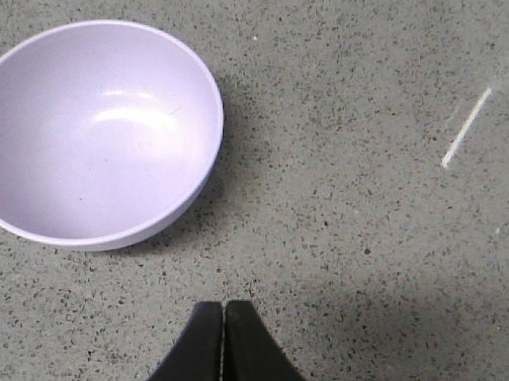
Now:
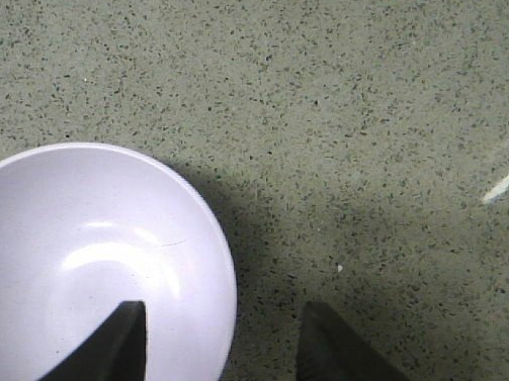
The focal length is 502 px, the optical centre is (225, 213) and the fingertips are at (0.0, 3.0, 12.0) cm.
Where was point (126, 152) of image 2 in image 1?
[149, 26]
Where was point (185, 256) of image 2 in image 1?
[187, 122]
